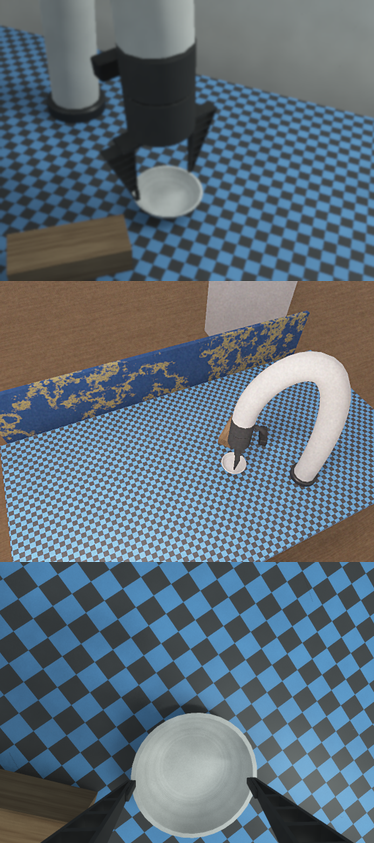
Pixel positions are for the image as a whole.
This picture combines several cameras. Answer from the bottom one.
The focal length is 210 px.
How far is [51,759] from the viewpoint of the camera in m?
0.159

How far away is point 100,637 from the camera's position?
153mm

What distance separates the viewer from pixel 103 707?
0.158m

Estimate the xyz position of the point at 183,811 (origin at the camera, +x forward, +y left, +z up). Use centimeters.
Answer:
(16.2, 0.3, -8.0)

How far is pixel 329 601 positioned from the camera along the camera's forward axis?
0.165m

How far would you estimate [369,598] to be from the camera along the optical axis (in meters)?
0.168

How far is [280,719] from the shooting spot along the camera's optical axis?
0.172 metres

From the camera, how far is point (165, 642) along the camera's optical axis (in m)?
0.157

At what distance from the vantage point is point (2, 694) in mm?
151

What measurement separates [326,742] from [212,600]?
15.1cm

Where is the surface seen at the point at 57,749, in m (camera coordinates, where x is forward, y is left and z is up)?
(0.159, 0.094, -0.033)

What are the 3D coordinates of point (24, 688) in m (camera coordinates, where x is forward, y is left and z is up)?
(0.152, 0.114, 0.010)

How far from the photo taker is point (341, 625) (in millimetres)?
168

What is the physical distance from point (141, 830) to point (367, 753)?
20.0 centimetres
